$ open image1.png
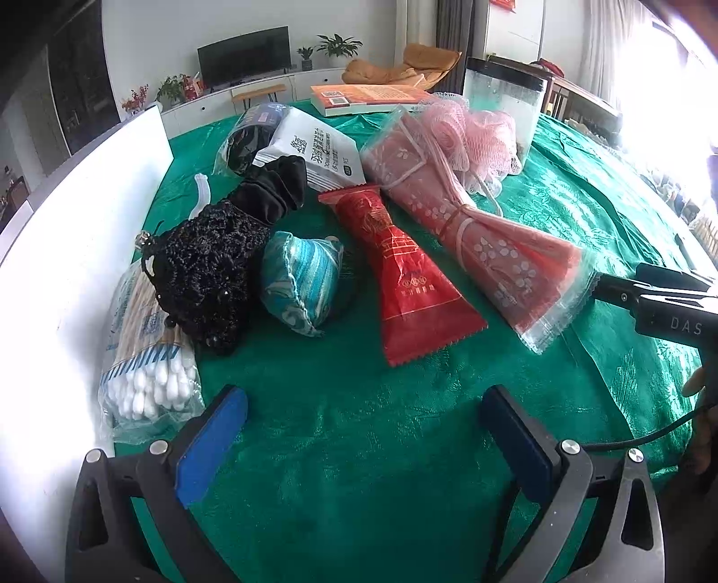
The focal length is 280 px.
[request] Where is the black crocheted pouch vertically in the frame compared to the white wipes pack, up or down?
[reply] Down.
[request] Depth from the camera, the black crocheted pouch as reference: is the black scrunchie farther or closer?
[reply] Farther.
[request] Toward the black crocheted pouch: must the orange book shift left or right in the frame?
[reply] Left.
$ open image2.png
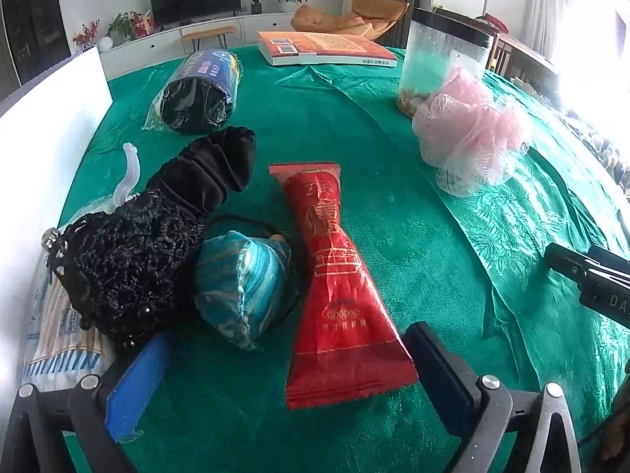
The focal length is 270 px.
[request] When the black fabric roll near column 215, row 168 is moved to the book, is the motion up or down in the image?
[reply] Up.
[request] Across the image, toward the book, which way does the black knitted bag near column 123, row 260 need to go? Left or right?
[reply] Right.
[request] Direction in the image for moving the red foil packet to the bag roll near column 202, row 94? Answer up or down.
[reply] Up.
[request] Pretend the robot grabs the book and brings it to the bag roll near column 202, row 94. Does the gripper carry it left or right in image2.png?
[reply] Left.
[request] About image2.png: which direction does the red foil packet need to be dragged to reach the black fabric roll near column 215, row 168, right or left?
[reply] Left.
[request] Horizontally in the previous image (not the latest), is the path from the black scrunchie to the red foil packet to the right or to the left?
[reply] Right.
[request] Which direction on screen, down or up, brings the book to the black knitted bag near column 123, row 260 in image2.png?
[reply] Down.
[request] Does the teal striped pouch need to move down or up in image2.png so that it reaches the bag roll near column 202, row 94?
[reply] Up.
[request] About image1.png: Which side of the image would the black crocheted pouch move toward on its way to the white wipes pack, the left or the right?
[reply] Right.
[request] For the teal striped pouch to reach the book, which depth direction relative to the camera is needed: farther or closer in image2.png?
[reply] Farther.
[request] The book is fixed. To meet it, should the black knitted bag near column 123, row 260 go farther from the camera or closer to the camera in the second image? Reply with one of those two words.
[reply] Farther.
